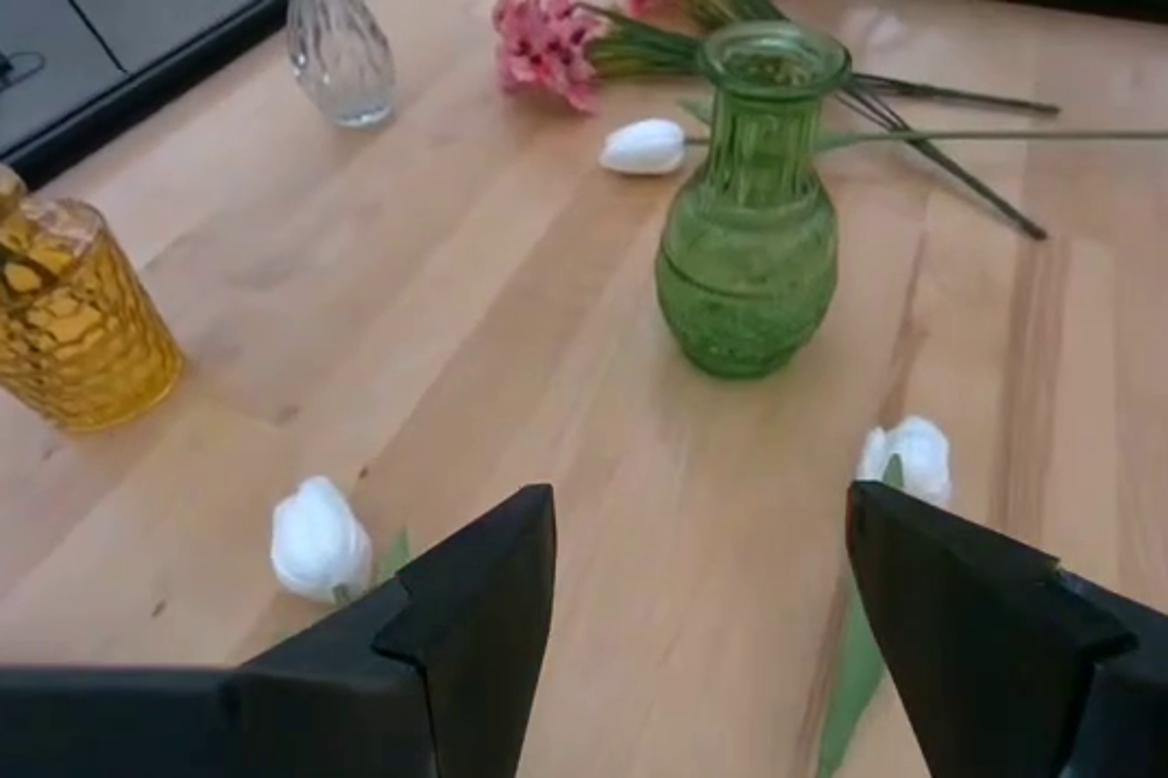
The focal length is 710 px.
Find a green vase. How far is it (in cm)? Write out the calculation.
Pixel: (748, 242)
Edges: (678, 194), (830, 204)
Apparent span = sqrt((830 - 678)^2 + (204 - 194)^2) = 152 px
Real span: about 5.8 cm
Depth = focal length * real span / apparent span = 710 * 5.8 / 152 = 27.1 cm
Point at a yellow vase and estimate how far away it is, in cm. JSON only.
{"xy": [42, 312], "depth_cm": 26.2}
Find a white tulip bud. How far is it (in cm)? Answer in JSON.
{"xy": [323, 552], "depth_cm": 23.8}
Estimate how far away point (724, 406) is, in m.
0.31
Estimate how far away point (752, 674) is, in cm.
24.0
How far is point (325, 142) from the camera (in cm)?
43.7
